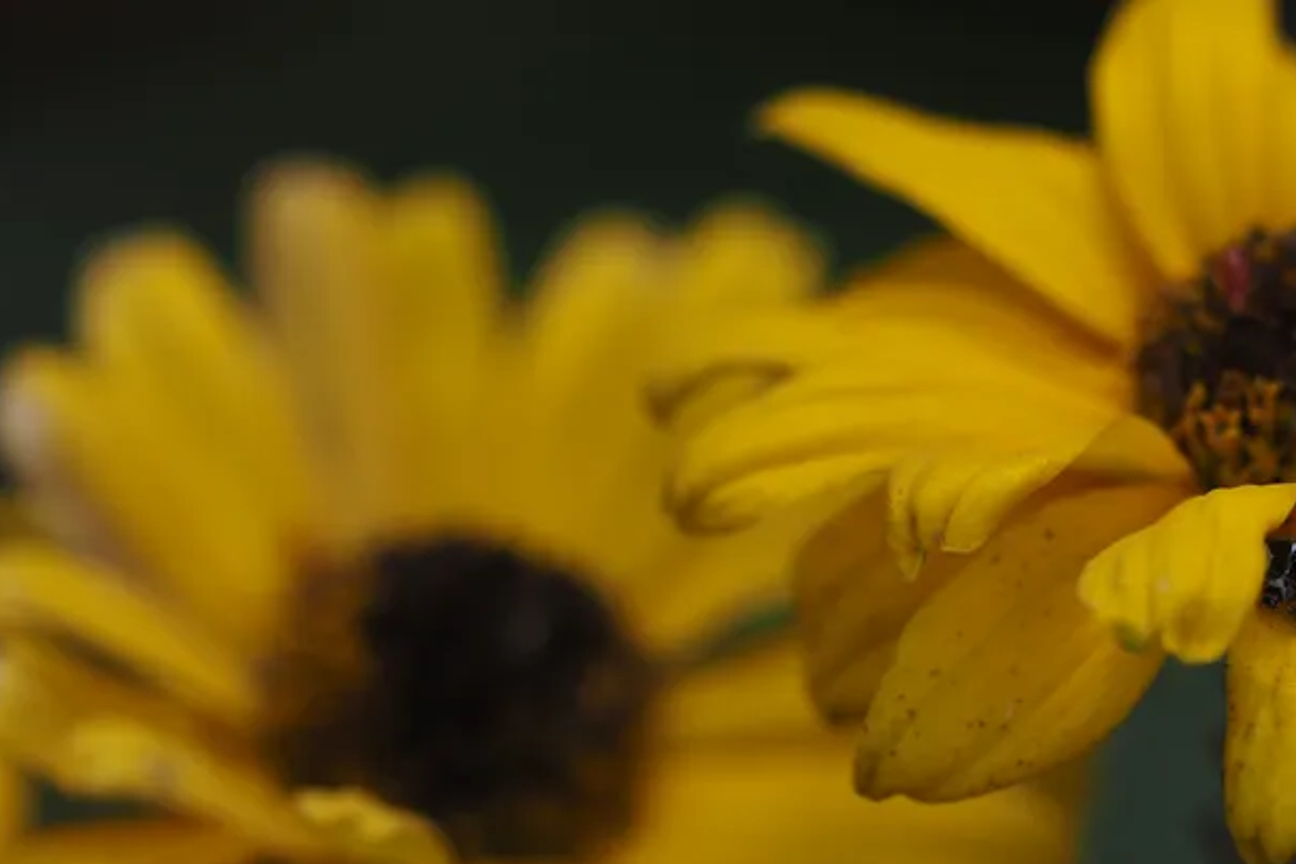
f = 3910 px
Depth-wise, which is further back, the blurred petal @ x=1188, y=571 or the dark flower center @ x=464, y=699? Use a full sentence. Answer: Measured from the camera, the farther of the blurred petal @ x=1188, y=571 and the dark flower center @ x=464, y=699 is the dark flower center.
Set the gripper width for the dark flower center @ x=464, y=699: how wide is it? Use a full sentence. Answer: Side to side, the width of the dark flower center @ x=464, y=699 is about 0.015m.
